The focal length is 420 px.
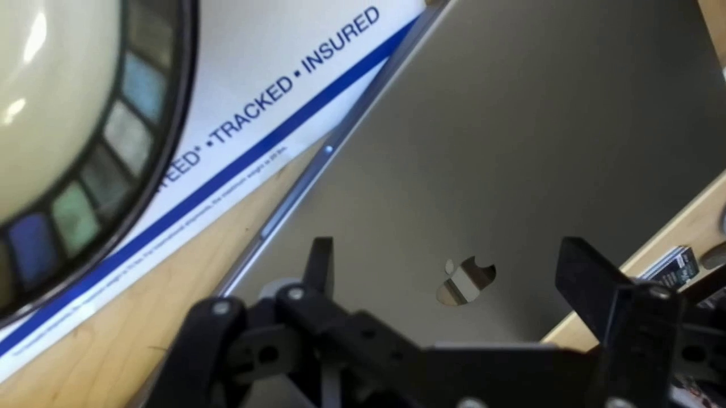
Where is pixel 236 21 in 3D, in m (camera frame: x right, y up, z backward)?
(-0.045, 0.064, -0.145)

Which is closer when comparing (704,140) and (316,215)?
(316,215)

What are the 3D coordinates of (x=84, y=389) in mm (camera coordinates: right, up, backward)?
(-137, -89, -202)

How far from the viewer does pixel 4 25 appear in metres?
0.12

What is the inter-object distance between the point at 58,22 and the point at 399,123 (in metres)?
0.12

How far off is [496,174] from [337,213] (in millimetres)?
86

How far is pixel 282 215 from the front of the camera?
0.608ft

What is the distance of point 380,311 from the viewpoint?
235 millimetres

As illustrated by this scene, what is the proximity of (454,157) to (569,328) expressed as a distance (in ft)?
0.72

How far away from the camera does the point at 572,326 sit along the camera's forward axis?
336 millimetres

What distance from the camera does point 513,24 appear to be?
17.5 cm

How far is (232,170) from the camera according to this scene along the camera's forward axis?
17.6cm

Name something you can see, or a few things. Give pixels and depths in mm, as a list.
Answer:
- laptop (510, 124): 203 mm
- bowl (54, 102): 128 mm

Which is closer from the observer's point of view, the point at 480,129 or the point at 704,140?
the point at 480,129

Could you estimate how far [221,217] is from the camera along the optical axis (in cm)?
18.6

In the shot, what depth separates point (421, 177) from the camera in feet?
0.66

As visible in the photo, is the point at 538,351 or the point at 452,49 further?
the point at 452,49

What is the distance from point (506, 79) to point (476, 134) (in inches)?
1.08
